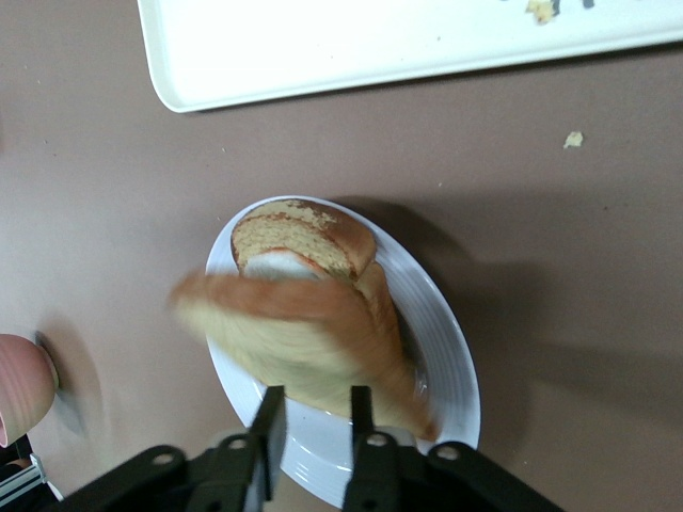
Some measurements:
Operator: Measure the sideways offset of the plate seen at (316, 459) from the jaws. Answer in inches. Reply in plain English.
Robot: Around 0.3 inches to the left.
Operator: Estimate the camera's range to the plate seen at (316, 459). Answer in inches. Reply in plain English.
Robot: 11.3 inches or so.
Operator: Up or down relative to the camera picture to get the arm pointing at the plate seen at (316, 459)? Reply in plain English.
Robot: Camera frame says down.
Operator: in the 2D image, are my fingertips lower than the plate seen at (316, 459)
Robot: No.
